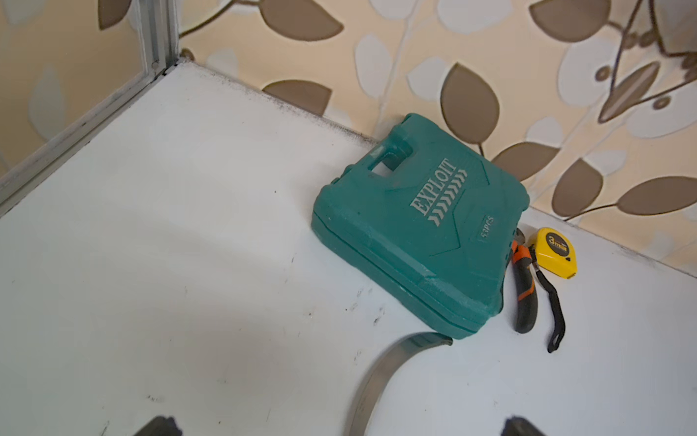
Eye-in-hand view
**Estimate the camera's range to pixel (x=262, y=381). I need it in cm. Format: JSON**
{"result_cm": 23.8}

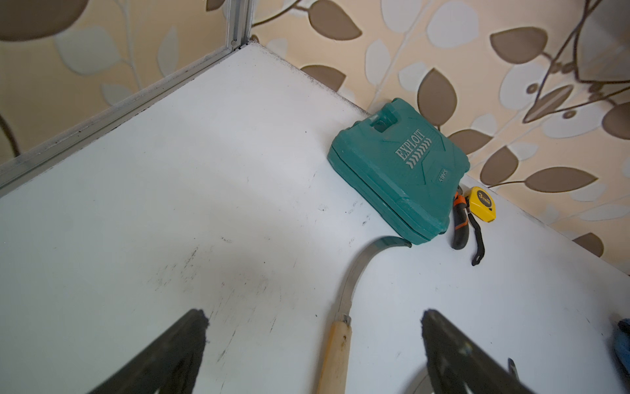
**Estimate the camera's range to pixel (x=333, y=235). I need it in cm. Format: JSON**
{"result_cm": 28.2}

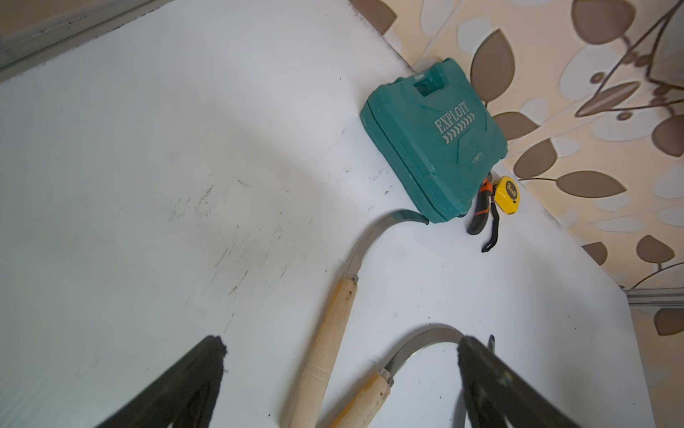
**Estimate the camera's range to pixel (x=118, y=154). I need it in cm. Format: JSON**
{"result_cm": 19.5}

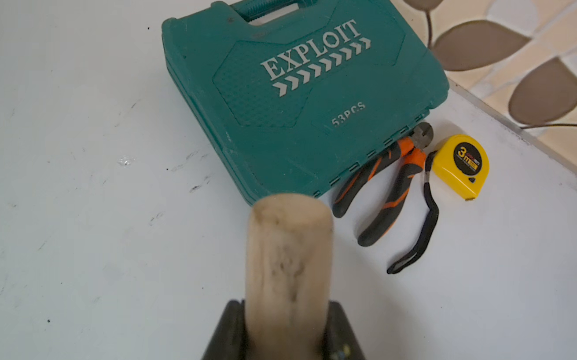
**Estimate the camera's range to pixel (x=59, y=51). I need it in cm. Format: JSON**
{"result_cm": 27.1}

